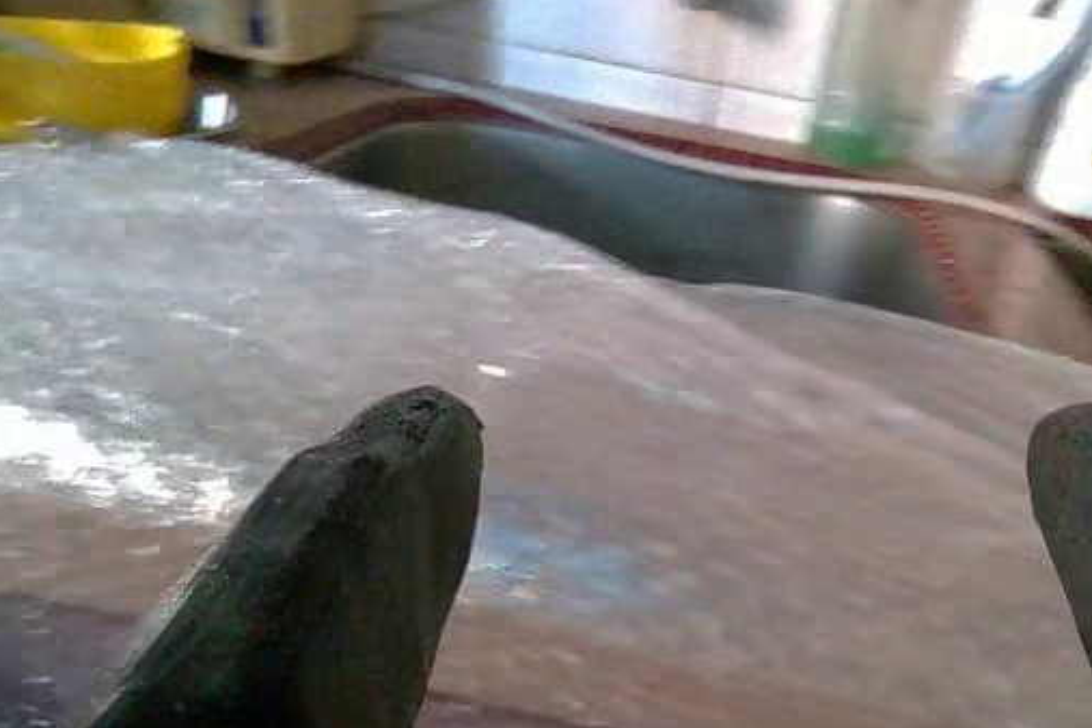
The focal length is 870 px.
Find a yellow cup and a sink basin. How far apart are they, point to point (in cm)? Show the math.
Yellow cup: at (100, 76), depth ≈ 40.5 cm
Sink basin: at (842, 230), depth ≈ 66.6 cm
Offset across the image ≈ 40.0 cm
Depth offset = 66.6 - 40.5 = 26.1 cm
Total distance = sqrt(offset across the image^2 + depth offset^2) = sqrt(40.0^2 + 26.1^2) = 47.8 cm
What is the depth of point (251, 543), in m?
0.06
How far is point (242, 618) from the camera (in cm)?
5.9
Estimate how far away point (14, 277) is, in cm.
28.6
